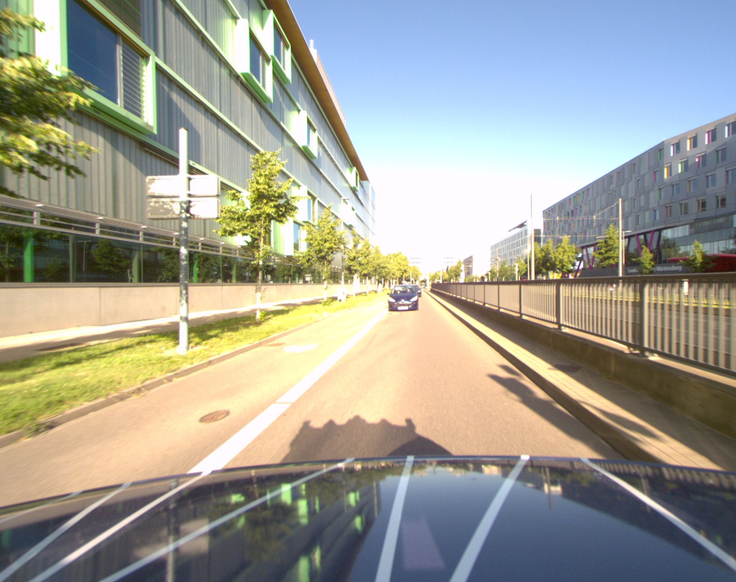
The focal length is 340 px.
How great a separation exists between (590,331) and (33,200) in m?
15.0

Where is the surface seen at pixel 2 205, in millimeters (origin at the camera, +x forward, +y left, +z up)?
(5642, 5224, 1242)

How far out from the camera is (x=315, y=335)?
38.9 ft

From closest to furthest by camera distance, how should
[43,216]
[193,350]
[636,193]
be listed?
[193,350]
[43,216]
[636,193]

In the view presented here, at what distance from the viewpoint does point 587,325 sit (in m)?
5.03

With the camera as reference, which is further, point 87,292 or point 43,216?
point 87,292

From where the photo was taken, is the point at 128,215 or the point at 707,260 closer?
the point at 128,215

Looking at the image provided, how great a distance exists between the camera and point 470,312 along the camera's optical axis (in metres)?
15.8

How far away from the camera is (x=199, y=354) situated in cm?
898

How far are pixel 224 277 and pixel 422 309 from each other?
18115mm

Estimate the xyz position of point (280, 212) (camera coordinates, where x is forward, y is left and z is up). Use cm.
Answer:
(1458, 349, 323)

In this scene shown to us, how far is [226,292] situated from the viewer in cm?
2104

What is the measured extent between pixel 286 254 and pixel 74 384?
23.7m

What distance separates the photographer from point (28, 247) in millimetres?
15764

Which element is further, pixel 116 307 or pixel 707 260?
pixel 707 260

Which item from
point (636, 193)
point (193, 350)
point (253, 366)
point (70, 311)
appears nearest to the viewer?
point (253, 366)

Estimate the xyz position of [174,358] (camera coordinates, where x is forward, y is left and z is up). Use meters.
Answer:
(8.63, 4.44, -1.58)

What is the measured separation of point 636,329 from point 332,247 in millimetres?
19510

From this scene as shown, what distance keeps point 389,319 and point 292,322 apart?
4328 mm

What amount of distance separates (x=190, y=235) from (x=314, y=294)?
19914mm

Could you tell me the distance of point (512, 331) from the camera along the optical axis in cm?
874

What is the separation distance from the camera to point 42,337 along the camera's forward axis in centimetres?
1129

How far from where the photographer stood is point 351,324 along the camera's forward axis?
14.5 m
